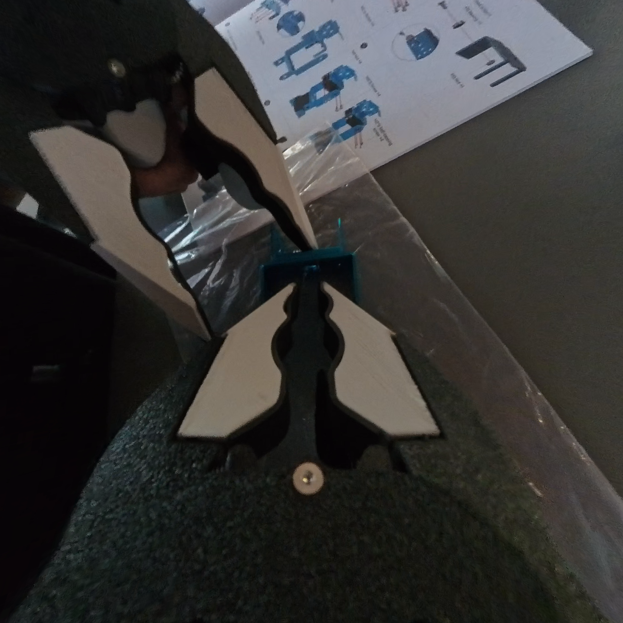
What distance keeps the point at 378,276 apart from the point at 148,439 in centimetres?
14.2

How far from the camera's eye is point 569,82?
0.164 metres

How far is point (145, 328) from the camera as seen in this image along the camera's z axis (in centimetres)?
19.2

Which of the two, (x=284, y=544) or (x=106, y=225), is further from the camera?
(x=106, y=225)

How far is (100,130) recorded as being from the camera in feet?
0.385

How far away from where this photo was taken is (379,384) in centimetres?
7.6

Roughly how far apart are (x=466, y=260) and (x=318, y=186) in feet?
0.360

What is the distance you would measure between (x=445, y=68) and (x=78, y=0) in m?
0.209

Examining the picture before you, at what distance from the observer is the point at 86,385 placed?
17.8 cm

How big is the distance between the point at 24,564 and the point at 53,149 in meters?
0.200

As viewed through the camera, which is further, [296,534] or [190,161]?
[190,161]

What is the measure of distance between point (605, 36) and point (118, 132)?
0.294 metres

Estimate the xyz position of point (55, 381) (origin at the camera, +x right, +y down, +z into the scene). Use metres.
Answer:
(-0.158, 0.043, 0.161)

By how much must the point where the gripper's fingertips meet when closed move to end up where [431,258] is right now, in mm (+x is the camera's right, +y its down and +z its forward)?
(75, -18, 9)

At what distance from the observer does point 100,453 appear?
178mm

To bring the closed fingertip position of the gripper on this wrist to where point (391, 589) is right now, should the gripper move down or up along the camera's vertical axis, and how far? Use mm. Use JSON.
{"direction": "down", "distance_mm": 57}

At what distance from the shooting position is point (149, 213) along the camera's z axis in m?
0.214

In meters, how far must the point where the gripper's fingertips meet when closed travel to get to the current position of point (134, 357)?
0.140

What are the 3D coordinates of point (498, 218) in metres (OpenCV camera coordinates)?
(0.113, -0.056, 0.157)

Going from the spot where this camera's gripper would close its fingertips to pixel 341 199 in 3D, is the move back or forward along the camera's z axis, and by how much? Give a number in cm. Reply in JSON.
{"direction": "forward", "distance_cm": 2.9}

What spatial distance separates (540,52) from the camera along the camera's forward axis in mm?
172

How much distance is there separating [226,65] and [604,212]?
213 millimetres

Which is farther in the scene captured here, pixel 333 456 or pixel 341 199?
pixel 341 199

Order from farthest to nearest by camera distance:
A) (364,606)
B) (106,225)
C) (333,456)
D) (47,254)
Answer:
(47,254) → (333,456) → (106,225) → (364,606)

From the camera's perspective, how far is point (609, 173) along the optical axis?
5.87 inches

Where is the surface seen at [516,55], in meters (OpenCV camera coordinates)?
(0.137, -0.171, 0.175)

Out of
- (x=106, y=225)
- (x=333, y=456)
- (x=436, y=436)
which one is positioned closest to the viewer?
(x=436, y=436)
